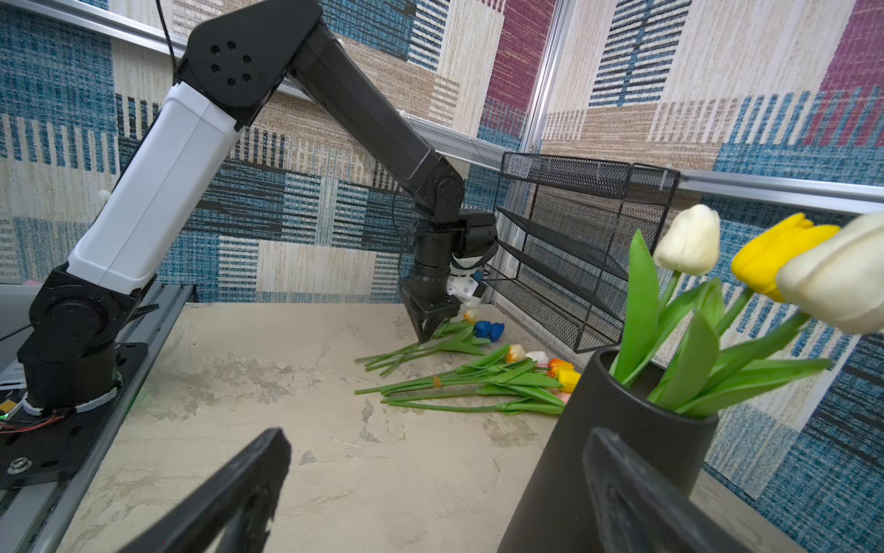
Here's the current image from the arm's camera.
<question>Which direction, right or left, gets the black vase at (554, 517) over to the yellow tulip at (793, 237)?</question>
<answer>right</answer>
<question>Should the gripper go up or down in the frame to approach the black vase at (554, 517)?</question>
<answer>down</answer>
<question>From what you can see on screen, is the black vase at (554, 517) up or down from the yellow tulip at (793, 237)?</question>
<answer>down</answer>
